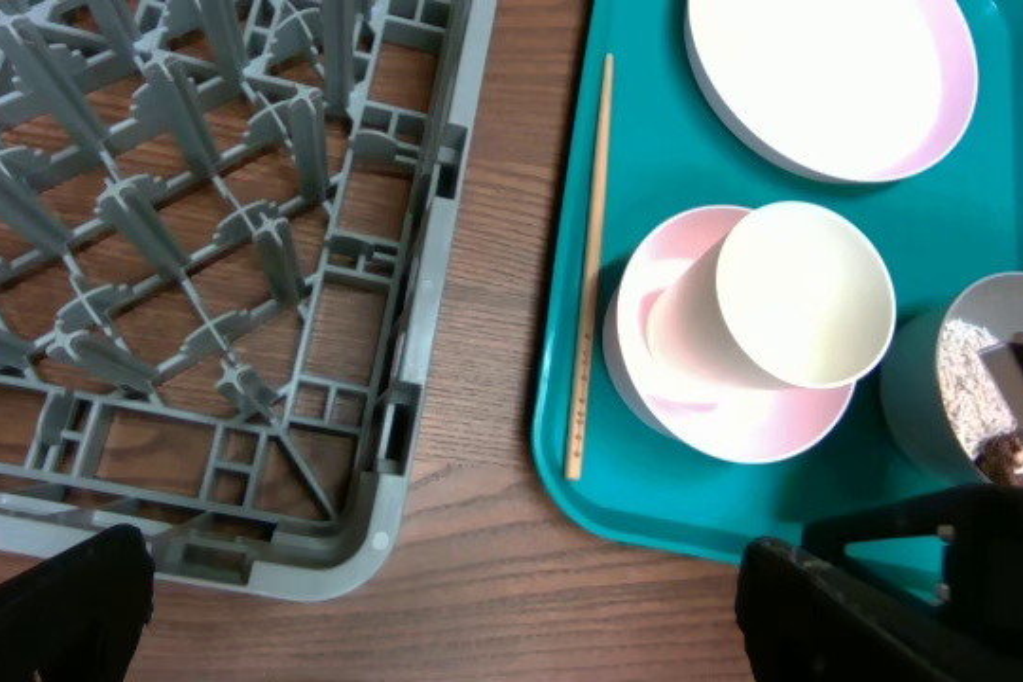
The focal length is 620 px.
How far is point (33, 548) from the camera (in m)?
0.169
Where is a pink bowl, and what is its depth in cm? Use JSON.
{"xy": [751, 427], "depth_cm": 28.3}
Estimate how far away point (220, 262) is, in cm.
29.2
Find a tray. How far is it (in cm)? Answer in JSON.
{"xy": [957, 220], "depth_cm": 37.0}
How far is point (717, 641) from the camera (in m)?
0.296
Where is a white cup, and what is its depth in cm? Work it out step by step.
Location: (771, 321)
Edge pixels: (710, 389), (864, 235)
Size in pixels = √((864 − 710)² + (389 − 235)²) = 218 px
Physical size ≈ 8.6 cm
Distance from the camera = focal length × physical size / size in pixels = 620 × 8.6 / 218 = 24.5 cm
